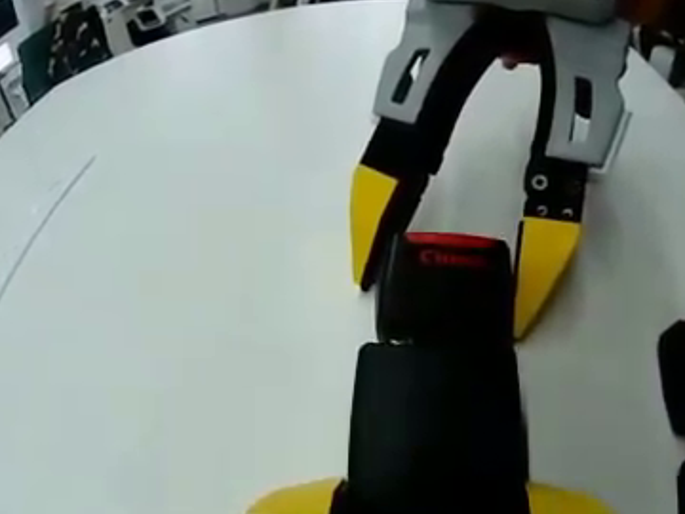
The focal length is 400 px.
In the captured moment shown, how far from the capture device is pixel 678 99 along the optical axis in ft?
0.886

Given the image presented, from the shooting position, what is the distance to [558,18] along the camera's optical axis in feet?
0.404

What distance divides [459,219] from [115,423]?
193mm

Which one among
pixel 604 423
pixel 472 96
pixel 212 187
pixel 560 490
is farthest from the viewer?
pixel 472 96

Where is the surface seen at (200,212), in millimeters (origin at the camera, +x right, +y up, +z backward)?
(-88, 28, -236)

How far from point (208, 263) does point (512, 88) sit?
0.264m

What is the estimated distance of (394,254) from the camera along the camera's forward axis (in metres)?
0.151

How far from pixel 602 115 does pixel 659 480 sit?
14.0 cm

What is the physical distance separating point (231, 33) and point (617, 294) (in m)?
0.627

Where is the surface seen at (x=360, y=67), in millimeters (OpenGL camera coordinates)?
(10, 177, -348)

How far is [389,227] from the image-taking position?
0.167 metres

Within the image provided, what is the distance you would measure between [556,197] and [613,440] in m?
0.094

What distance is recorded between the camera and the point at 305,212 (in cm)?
21.7

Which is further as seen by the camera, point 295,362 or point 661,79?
point 661,79

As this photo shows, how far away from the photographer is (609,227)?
17.6cm

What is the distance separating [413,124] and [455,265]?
6.1 cm

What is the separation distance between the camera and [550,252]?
0.431ft

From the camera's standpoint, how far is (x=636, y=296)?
0.481 ft

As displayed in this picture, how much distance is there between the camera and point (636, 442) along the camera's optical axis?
107mm

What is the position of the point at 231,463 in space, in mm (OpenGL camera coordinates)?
(-45, -75, -133)

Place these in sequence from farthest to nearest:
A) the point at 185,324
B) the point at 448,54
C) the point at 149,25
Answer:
1. the point at 149,25
2. the point at 185,324
3. the point at 448,54

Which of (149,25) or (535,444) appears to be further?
(149,25)

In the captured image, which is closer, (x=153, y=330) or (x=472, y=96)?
(x=153, y=330)
